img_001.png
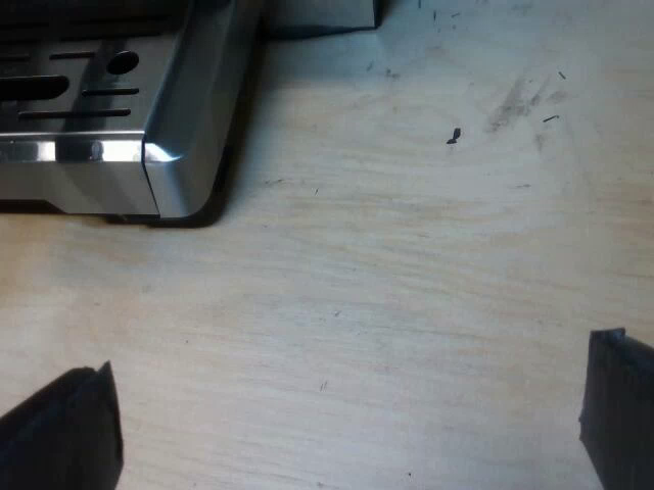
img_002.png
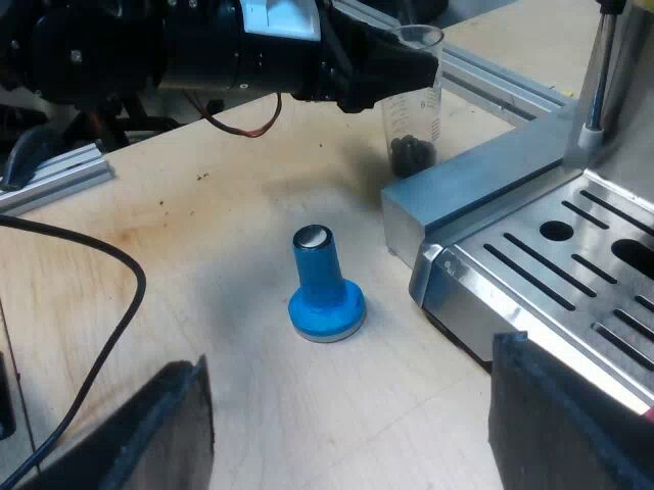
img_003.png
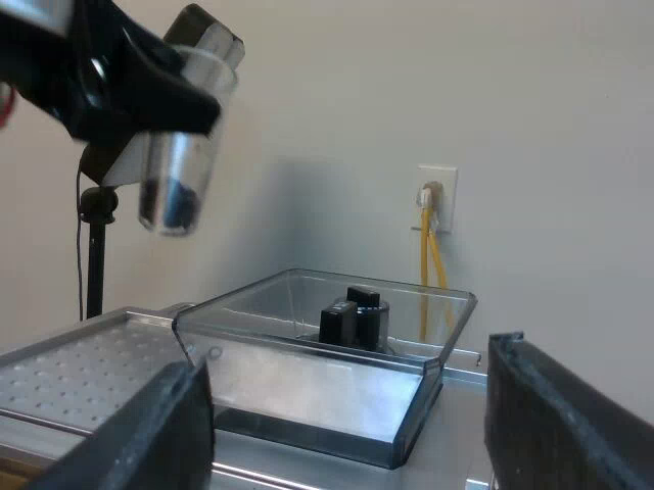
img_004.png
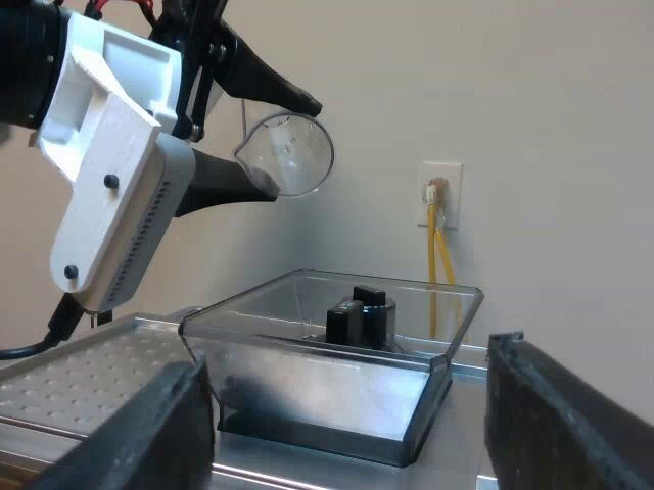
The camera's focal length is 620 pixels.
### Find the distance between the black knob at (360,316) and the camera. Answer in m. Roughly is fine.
~0.38 metres.

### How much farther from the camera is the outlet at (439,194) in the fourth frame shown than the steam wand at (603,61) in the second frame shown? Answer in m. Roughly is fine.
0.80 metres.

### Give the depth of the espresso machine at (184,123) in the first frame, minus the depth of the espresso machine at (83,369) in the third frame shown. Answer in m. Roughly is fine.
-0.06 metres.

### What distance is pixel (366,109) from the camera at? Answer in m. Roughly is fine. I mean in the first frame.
~0.39 metres.

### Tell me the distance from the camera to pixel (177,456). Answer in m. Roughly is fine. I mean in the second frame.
~0.10 metres.

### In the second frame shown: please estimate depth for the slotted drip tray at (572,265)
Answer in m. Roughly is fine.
~0.35 metres.

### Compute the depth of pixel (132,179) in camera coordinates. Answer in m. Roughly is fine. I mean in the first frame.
~0.32 metres.

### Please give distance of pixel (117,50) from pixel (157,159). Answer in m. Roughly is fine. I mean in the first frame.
~0.09 metres.

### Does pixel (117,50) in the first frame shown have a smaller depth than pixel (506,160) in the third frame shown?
Yes.

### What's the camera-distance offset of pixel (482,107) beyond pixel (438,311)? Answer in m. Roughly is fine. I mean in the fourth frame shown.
~0.70 metres.

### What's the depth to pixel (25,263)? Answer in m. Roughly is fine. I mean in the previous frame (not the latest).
~1.46 metres.

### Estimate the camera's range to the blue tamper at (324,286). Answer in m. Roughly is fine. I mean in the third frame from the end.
~0.39 metres.

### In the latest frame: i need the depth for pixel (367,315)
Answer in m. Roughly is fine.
~0.38 metres.

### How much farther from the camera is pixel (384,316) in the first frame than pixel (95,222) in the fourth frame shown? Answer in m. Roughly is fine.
0.05 metres.

